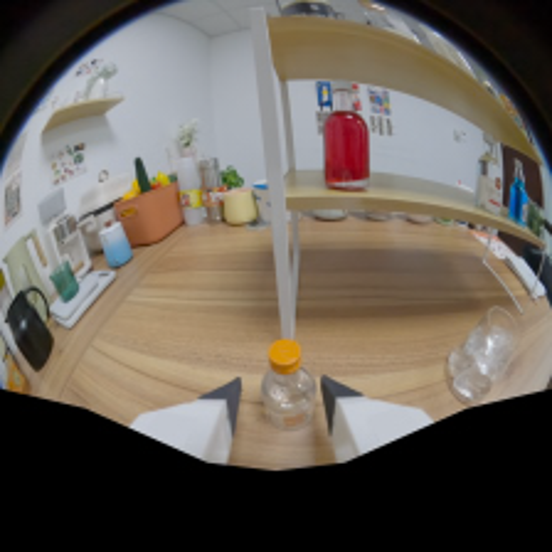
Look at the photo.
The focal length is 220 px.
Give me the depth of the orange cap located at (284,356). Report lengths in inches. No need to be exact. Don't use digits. Four inches
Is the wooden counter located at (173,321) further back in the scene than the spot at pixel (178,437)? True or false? True
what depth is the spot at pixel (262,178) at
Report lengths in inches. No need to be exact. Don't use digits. Seventy-two inches
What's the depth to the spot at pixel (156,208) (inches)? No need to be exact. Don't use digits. Twenty inches
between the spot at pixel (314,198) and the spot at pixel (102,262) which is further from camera The spot at pixel (102,262)
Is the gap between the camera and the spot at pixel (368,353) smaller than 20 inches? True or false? True
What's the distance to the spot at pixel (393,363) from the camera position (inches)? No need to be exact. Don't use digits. Eight inches
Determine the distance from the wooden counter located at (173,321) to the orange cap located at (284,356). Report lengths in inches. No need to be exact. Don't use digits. Nine inches
